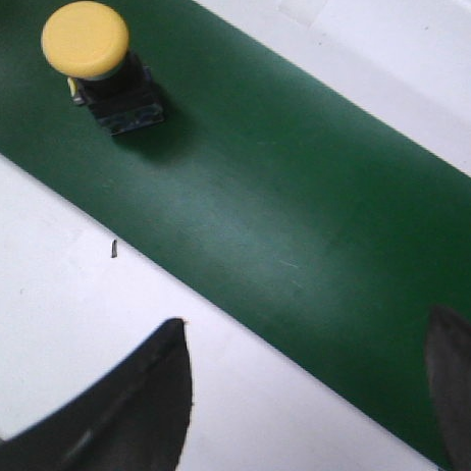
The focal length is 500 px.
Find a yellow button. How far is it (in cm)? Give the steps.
Pixel: (85, 38)
Edges: (41, 39), (127, 39)
Size in the image = 127 - 41 = 86 px
Real size ≈ 3.8 cm
Depth = focal length · real size / size in the image = 500 · 3.8 / 86 = 22.1 cm
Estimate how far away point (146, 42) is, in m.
0.313
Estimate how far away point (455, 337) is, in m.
0.097
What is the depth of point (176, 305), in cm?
34.3
